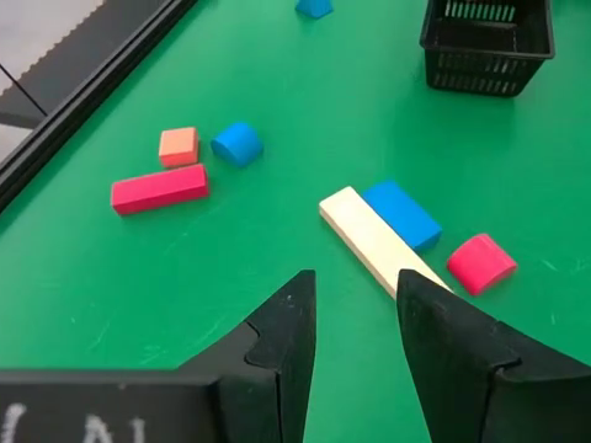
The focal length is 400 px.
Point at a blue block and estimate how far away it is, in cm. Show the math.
Location: (392, 203)
Opposite edges: (374, 186), (433, 244)
Span in pixels = √((433 - 374)² + (244 - 186)²) = 83 px
Real span ≈ 6.3 cm
Depth = focal length · real span / span in pixels = 400 · 6.3 / 83 = 30.4 cm
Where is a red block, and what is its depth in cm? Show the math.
Location: (145, 192)
Opposite edges: (111, 200), (205, 179)
Span in pixels = √((205 - 111)² + (200 - 179)²) = 96 px
Real span ≈ 7.6 cm
Depth = focal length · real span / span in pixels = 400 · 7.6 / 96 = 31.7 cm
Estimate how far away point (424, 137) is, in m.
0.35
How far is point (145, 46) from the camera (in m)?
0.46
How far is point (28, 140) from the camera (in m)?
0.36
